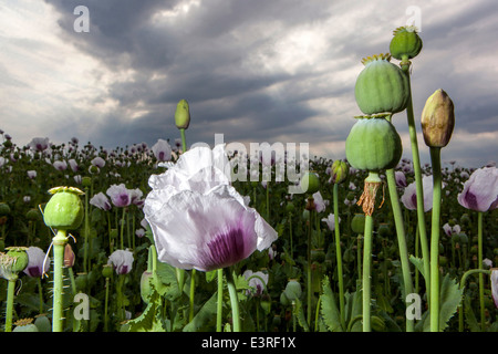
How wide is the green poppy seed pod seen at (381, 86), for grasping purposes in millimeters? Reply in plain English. That'd be about 37 mm.
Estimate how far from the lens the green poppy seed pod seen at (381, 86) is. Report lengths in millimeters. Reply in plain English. 404 mm or so.
